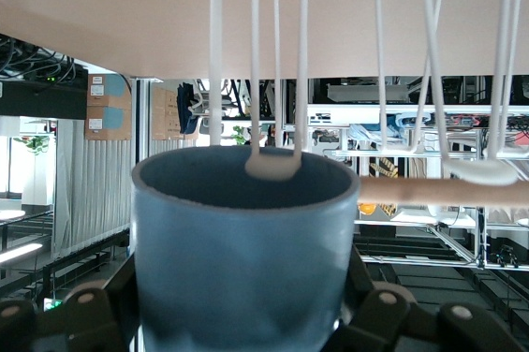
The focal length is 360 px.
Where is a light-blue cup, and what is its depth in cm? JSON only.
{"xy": [242, 256], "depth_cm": 9.1}
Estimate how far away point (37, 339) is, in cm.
10.0
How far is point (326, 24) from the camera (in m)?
0.460
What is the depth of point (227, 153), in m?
0.149
